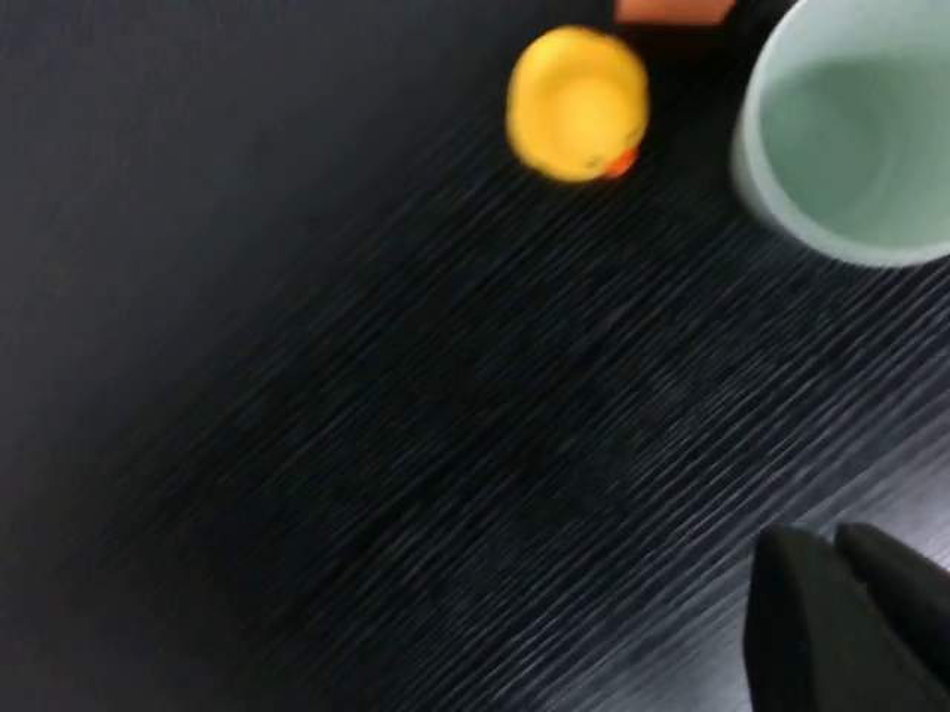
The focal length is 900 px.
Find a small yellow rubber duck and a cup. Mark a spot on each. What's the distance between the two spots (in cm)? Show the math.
Small yellow rubber duck: at (579, 103), depth ≈ 29.6 cm
Cup: at (842, 129), depth ≈ 31.6 cm
Gap across the image ≈ 9.3 cm
Depth gap = 31.6 − 29.6 = 2.0 cm
Distance = √(gap across the image² + depth gap²) = √(9.3² + 2.0²) = 9.5 cm
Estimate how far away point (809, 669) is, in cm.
8.1
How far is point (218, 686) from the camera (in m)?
0.35
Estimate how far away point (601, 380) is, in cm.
32.9
